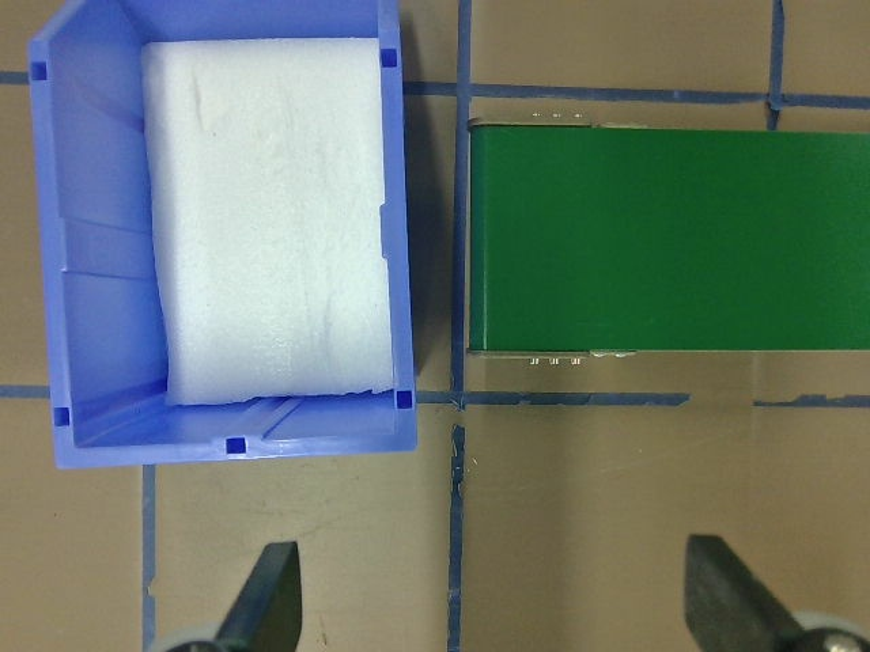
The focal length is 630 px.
Input: I need to line up with the blue plastic bin seen at (113, 417). How far sideways? Roughly is fine.
Output: Left: 217 mm.
Input: Tell me the along-axis distance from the gripper's tips to the blue plastic bin seen at (113, 417). Roughly is fine.
Output: About 229 mm.
